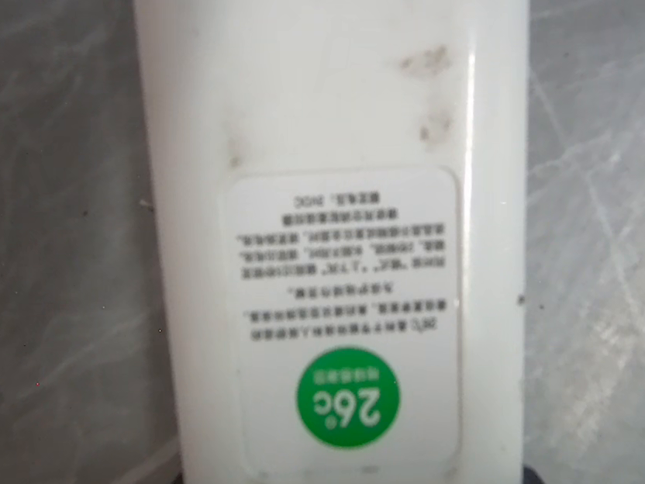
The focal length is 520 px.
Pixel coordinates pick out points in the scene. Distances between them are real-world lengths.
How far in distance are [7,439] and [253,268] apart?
7.1cm

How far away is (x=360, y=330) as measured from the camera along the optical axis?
7.4 cm

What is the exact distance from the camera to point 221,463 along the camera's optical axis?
0.263ft

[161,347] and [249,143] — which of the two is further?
[161,347]

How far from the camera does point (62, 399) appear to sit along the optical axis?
106 millimetres

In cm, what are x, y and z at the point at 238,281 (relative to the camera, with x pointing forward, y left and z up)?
(7.3, 1.1, -0.5)

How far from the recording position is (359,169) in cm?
6.9

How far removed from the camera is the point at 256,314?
0.244ft

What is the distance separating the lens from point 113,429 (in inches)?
4.17

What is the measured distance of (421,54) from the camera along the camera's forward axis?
6.6cm

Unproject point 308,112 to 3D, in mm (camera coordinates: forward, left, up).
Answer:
(68, 2, 16)

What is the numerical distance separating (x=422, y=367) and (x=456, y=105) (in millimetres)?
35

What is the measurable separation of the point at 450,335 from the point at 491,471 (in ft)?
0.072

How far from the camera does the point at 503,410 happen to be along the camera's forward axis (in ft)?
0.255

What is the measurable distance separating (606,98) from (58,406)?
0.367ft

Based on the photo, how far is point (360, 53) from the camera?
0.067 metres

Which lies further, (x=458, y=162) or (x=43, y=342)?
(x=43, y=342)

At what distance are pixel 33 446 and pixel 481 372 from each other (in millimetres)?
88

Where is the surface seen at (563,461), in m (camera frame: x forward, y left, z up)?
(0.096, -0.045, -0.038)

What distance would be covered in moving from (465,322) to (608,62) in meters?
0.046
